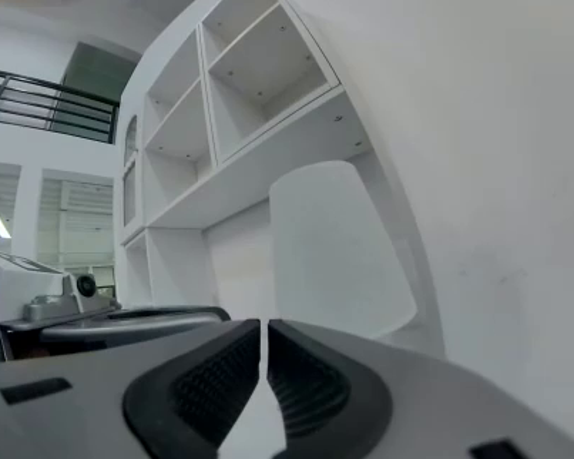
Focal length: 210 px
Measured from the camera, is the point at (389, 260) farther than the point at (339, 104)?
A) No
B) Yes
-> A
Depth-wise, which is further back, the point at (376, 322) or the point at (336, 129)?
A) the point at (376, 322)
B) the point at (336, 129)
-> B
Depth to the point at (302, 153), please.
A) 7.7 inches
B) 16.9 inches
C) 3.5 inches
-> B
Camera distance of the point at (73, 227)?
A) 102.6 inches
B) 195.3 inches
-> A
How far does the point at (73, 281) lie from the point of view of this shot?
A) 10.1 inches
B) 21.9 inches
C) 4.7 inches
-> C
